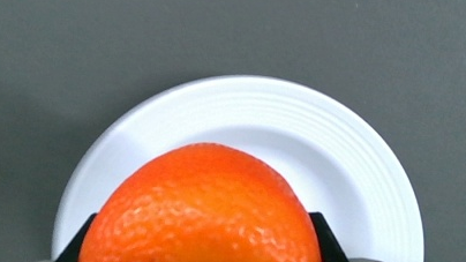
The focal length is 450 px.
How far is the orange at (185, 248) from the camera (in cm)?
12.6
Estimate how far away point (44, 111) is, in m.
0.289
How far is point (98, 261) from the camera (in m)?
0.120
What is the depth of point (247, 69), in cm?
29.3
